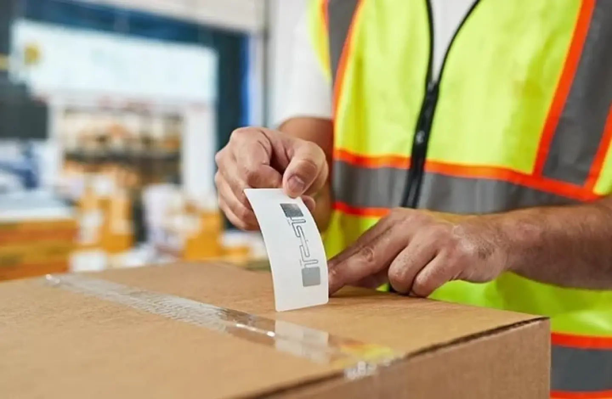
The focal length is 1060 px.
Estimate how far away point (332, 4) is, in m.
1.29
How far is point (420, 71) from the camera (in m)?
1.21
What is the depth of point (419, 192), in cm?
120.1
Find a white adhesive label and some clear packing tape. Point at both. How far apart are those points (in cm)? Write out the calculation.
White adhesive label: pixel (290, 248), depth ≈ 92.9 cm
Clear packing tape: pixel (240, 325), depth ≈ 86.3 cm
Difference in the image plane ≈ 7.2 cm
Depth difference = 92.9 − 86.3 = 6.6 cm
Total distance = √(difference in the image plane² + depth difference²) = √(7.2² + 6.6²) = 9.8 cm
